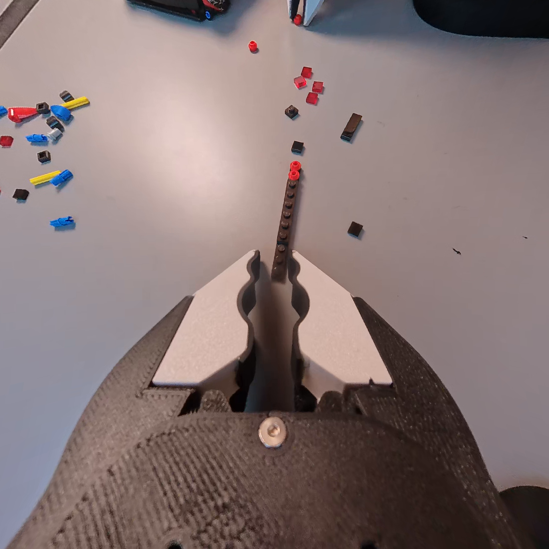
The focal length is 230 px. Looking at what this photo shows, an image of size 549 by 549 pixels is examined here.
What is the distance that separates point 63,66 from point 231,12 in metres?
0.168

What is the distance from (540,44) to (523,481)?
0.322m

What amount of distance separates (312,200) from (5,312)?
224 mm

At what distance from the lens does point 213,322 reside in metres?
0.083

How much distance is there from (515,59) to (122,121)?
33.1 cm

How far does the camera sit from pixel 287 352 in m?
0.140

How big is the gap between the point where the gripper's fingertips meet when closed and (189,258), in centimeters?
5.9

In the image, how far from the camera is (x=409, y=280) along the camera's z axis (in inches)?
5.83

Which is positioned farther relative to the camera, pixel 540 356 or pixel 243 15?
pixel 243 15

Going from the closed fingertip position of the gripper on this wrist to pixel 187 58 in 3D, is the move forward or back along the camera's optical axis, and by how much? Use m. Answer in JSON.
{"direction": "forward", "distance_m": 0.059}

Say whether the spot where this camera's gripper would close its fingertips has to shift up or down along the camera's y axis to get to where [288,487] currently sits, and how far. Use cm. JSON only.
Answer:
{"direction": "down", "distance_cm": 5.4}

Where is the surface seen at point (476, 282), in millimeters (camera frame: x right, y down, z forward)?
(127, 5, 145)

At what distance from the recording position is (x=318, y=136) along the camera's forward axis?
18.1 cm

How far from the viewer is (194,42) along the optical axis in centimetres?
21.6

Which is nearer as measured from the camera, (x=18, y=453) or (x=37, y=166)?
(x=18, y=453)

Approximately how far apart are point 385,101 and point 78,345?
0.287 meters

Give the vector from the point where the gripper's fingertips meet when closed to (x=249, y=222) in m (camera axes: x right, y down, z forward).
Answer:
(-0.018, -0.023, 0.012)

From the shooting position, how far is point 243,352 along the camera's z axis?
72 millimetres

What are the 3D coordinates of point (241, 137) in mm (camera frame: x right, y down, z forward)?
(-27, -110, 185)

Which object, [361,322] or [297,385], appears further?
[297,385]

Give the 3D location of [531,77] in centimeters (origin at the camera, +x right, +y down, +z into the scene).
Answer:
(20.6, -15.8, 18.4)

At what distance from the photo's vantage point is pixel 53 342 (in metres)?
0.149

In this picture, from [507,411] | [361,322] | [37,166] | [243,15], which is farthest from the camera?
[243,15]

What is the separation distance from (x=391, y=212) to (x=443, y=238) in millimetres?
37

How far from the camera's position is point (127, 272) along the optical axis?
0.523 ft

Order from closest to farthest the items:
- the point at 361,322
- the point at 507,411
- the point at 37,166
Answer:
the point at 361,322 < the point at 507,411 < the point at 37,166

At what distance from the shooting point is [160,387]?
0.207ft
